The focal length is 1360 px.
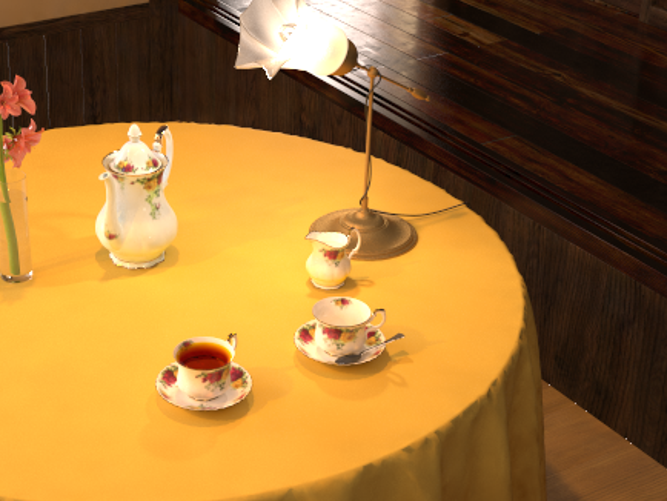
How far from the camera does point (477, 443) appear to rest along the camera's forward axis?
208cm

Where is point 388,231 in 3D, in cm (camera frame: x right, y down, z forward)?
(10, -3, 246)

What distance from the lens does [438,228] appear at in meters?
2.53

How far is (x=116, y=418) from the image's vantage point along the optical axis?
195 centimetres

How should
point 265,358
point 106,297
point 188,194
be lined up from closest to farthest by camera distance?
point 265,358 < point 106,297 < point 188,194

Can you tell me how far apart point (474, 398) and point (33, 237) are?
0.88 meters

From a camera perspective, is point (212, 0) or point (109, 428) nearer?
point (109, 428)

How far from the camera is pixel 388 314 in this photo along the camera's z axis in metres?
2.25

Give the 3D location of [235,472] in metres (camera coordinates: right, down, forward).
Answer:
(-0.13, 0.30, 1.86)

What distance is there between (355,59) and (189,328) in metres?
0.53

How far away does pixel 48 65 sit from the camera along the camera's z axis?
433 cm

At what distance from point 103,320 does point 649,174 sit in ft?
5.52

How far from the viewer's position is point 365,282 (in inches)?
92.2

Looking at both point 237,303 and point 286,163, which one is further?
point 286,163

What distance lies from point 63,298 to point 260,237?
0.40 m

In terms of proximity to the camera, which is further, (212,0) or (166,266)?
(212,0)

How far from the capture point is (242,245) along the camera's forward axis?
244 centimetres

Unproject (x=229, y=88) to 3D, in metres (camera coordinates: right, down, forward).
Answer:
(-0.33, -0.52, 4.35)

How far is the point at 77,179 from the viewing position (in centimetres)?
265

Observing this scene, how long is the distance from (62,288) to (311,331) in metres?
0.44

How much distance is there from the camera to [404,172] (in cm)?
274

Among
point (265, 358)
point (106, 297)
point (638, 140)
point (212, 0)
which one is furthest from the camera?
point (212, 0)

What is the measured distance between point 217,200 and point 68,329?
0.53 metres
